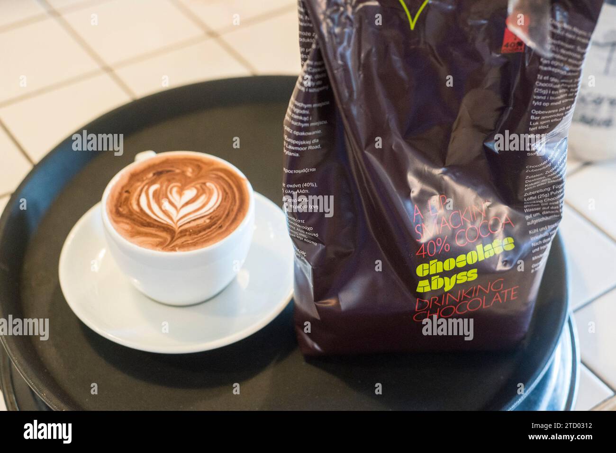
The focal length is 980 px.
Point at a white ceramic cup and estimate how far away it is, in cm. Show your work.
Location: (181, 265)
Opposite edges: (108, 248), (242, 260)
Size in pixels = √((242 − 108)² + (260 − 248)²) = 135 px
Real size ≈ 8.8 cm
Distance = focal length × real size / size in pixels = 980 × 8.8 / 135 = 63.9 cm
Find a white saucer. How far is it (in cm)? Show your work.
Location: (183, 322)
Opposite edges: (65, 295), (292, 285)
Size in pixels = √((292 − 65)² + (295 − 285)²) = 227 px
Real size ≈ 15.4 cm
Distance = focal length × real size / size in pixels = 980 × 15.4 / 227 = 66.5 cm
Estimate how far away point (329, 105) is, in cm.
57.8
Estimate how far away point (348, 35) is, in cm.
54.8
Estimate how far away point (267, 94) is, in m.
0.818
